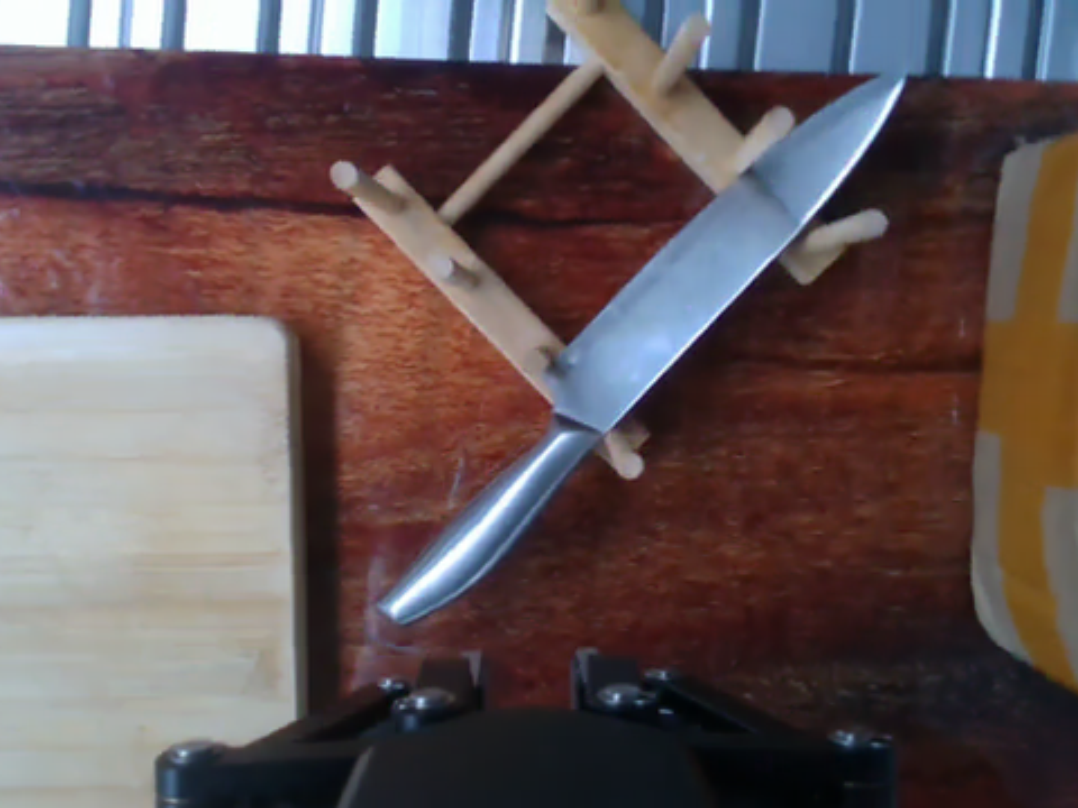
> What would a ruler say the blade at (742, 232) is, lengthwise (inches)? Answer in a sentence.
Measured along its longest side, the blade at (742, 232) is about 7.2 in.
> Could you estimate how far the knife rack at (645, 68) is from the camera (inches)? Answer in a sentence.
The depth of the knife rack at (645, 68) is 16.3 in.
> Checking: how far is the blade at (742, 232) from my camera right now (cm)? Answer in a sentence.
The depth of the blade at (742, 232) is 40.2 cm.
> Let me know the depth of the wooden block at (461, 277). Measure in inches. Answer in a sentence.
The wooden block at (461, 277) lies at roughly 16.2 in from the camera.
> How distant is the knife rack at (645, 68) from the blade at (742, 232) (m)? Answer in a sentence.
From the blade at (742, 232) to the knife rack at (645, 68) it is 0.078 m.
